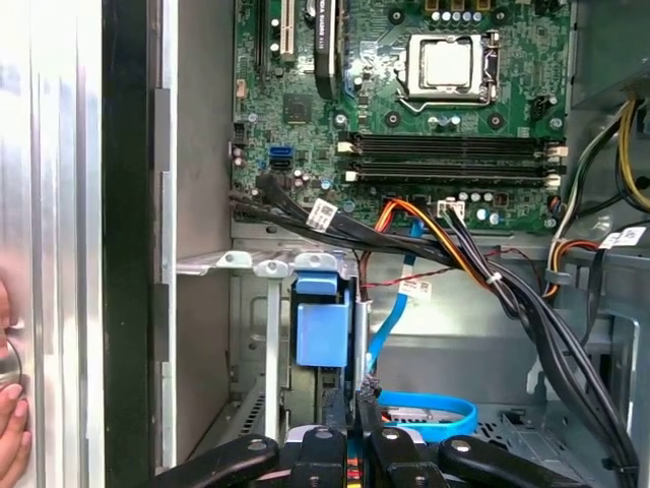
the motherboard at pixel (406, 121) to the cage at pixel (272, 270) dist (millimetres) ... 185
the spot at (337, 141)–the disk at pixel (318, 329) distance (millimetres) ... 175
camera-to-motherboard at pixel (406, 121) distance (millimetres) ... 296
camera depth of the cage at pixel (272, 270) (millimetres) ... 166
